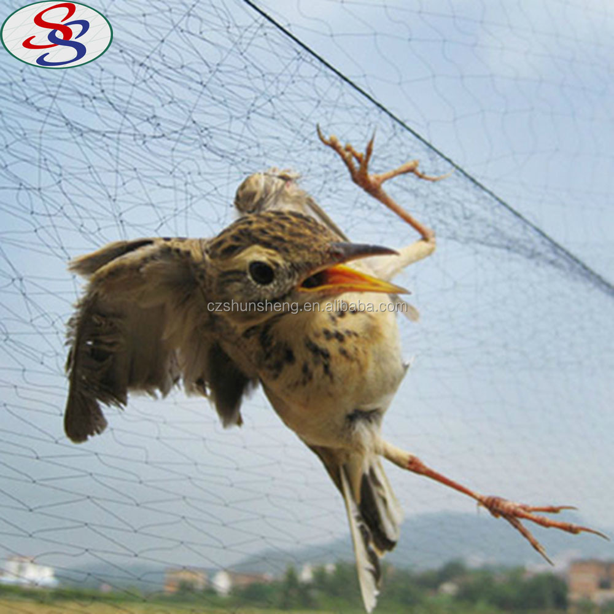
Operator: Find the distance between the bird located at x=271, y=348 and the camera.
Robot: About 10.9 in from the camera.
